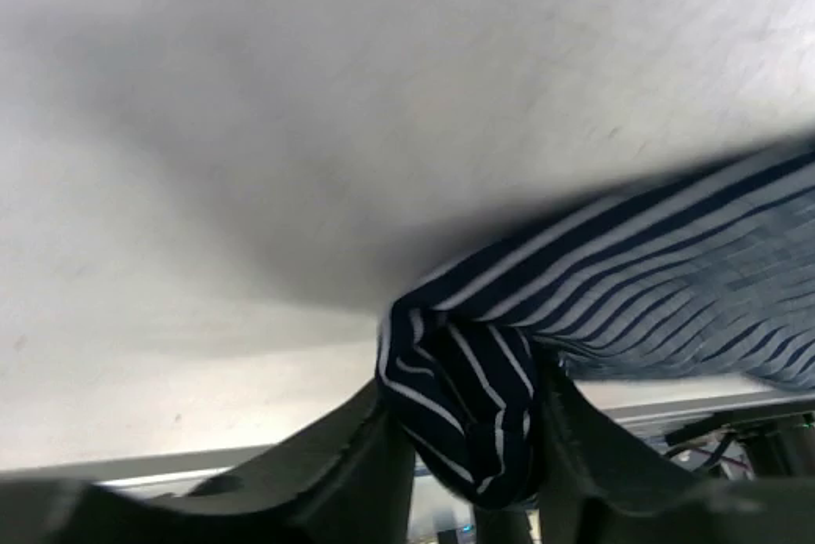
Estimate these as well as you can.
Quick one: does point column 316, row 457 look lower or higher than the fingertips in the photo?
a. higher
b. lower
b. lower
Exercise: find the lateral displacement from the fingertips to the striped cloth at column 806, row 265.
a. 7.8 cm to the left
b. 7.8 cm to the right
b. 7.8 cm to the right
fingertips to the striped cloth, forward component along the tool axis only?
1.7 cm
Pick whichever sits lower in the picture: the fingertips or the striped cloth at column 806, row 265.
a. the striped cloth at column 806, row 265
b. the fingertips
b. the fingertips
